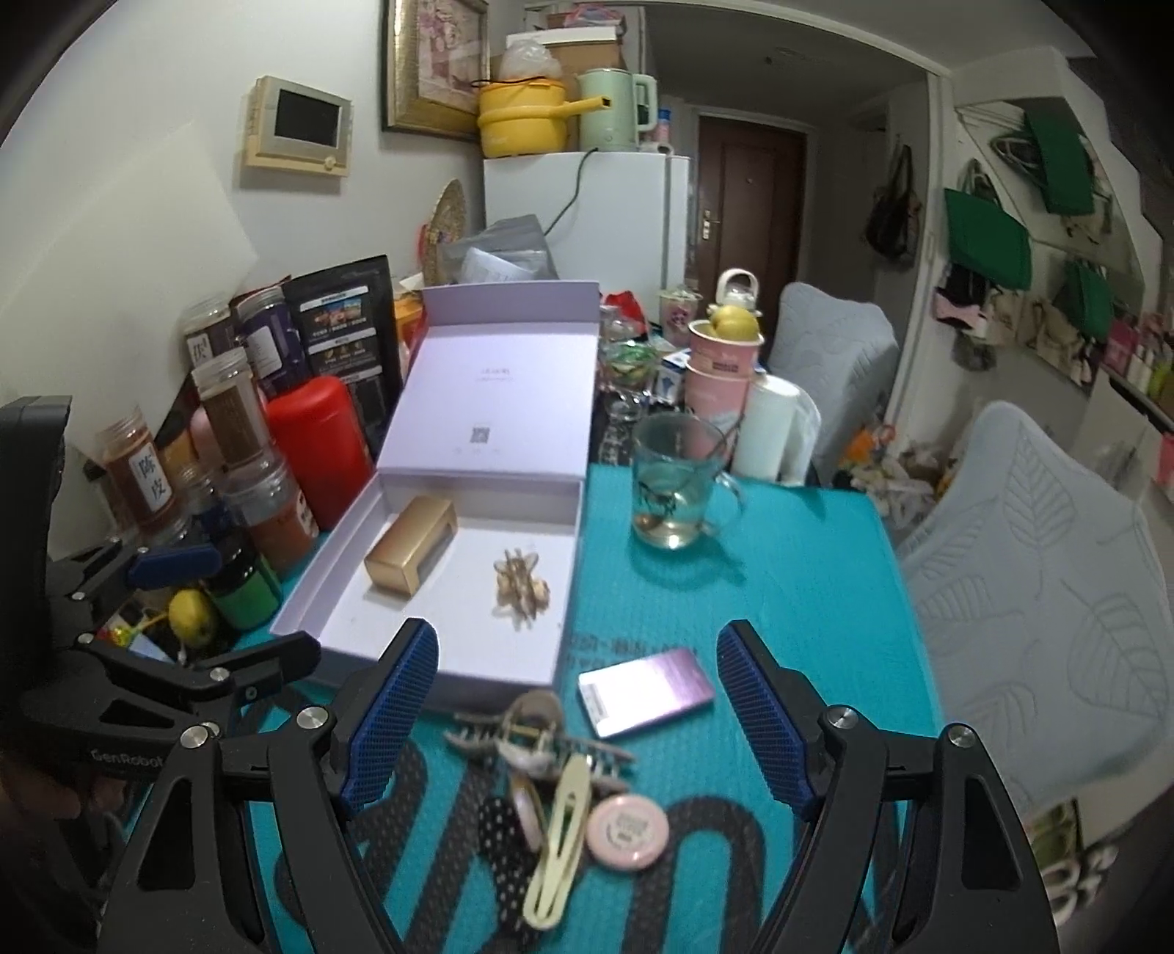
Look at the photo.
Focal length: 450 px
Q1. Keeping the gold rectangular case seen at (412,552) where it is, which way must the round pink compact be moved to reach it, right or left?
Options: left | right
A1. left

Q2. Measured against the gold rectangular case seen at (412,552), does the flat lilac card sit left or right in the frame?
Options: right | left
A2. right

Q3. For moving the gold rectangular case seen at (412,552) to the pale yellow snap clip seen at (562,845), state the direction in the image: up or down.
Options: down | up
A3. down

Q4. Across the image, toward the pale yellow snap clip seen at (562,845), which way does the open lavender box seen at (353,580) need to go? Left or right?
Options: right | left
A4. right

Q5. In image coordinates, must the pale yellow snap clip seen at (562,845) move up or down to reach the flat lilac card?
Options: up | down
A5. up

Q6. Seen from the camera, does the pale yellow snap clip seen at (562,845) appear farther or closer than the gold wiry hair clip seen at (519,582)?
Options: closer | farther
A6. closer

